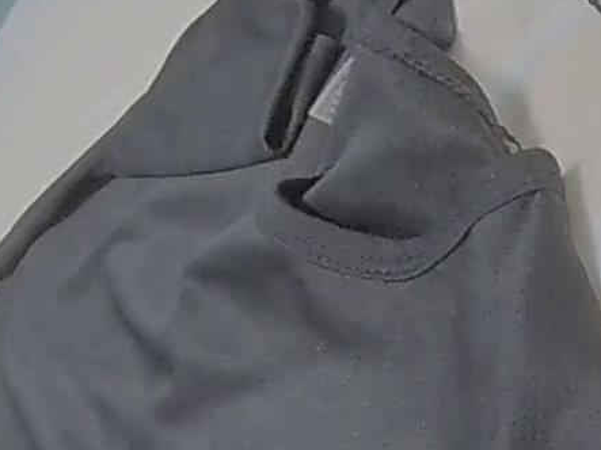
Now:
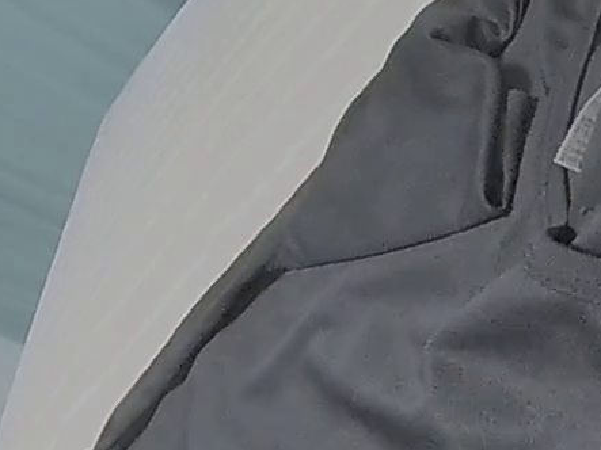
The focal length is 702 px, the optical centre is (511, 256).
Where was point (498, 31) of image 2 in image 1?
out of view
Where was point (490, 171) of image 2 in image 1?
[276, 114]
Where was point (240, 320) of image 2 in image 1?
[69, 219]
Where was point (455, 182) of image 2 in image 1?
[251, 117]
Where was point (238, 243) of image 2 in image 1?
[87, 142]
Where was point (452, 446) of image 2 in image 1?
[178, 370]
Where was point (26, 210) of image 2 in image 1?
out of view
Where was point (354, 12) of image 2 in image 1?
out of view
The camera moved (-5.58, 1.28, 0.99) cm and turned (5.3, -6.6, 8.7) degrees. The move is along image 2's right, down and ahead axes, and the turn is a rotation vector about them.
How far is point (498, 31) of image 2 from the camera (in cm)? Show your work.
Same point in image 1: out of view, so can't triangulate
Estimated depth ≈ 29.7 cm
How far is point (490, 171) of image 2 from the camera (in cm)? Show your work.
Same point in image 1: (276, 114)
Lens distortion: too large to triangulate
Estimated depth ≈ 26.4 cm
